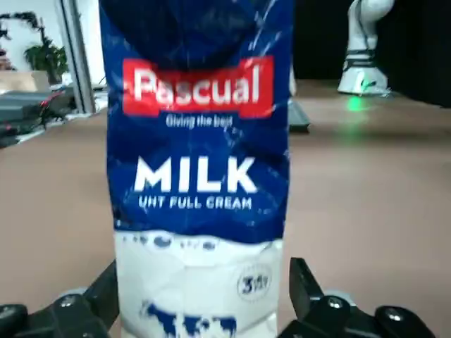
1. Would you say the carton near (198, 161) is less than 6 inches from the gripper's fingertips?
Yep
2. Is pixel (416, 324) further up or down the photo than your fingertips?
Down
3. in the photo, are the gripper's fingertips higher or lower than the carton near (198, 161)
Lower
